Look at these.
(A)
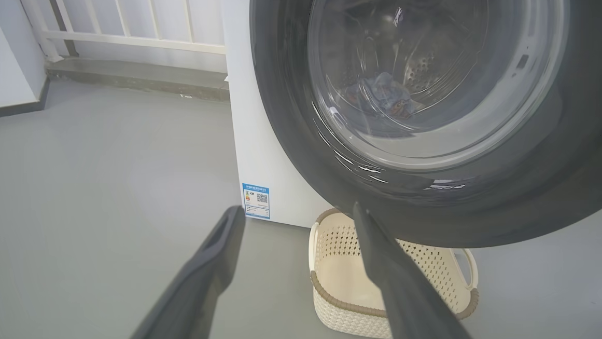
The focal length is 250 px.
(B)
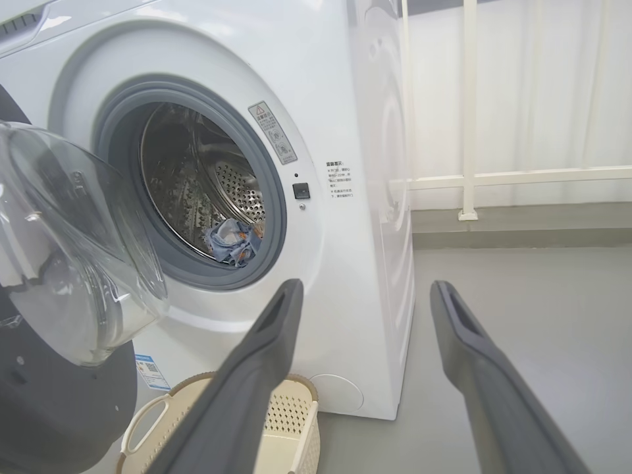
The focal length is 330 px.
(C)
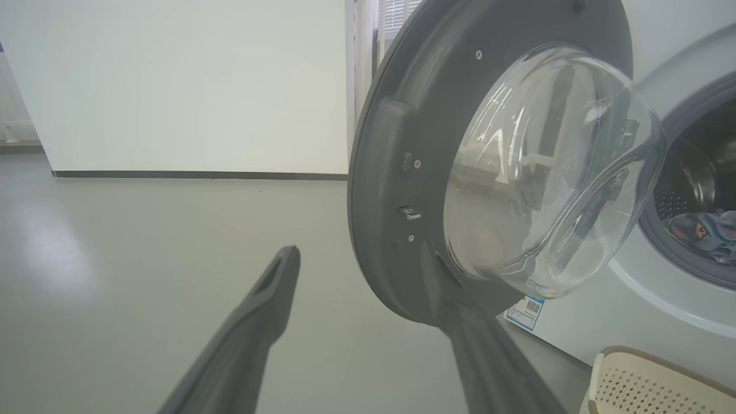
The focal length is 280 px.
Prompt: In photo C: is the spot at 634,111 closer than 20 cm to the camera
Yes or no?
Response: No.

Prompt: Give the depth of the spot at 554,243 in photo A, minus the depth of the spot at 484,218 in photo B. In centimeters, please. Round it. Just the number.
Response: -54

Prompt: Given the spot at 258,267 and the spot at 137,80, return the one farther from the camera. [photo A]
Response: spot at 137,80

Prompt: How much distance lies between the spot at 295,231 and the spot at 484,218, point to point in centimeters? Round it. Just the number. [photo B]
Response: 105

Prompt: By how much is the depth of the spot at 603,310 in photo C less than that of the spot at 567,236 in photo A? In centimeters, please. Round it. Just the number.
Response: 20

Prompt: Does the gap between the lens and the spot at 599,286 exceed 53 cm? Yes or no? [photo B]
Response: Yes.

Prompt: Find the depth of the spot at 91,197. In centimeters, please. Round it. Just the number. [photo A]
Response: 75

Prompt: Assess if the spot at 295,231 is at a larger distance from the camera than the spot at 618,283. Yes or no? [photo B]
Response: No.

